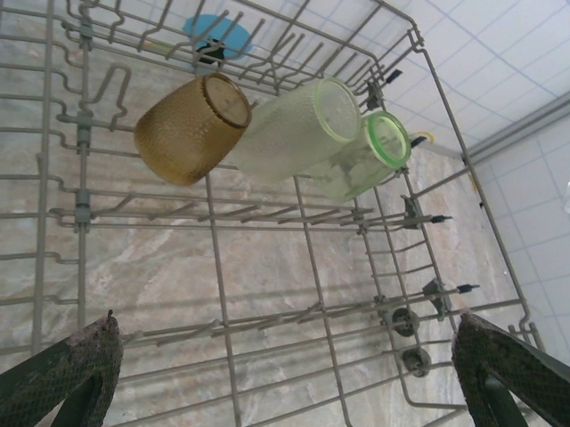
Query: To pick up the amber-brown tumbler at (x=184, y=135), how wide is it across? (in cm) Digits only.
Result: 6.5
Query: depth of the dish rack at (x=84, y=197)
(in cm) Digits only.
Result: 27.6
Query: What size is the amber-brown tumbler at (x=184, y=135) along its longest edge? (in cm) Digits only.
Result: 9.9
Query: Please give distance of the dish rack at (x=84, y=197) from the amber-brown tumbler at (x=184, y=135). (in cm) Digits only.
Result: 9.6
